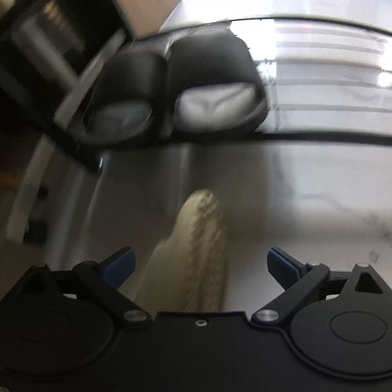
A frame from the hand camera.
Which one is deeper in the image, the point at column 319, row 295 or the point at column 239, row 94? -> The point at column 239, row 94.
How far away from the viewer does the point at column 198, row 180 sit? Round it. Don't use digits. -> Twenty-five centimetres.
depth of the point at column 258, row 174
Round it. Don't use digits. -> Twenty-three centimetres.
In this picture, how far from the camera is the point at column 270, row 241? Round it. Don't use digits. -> Twenty centimetres.
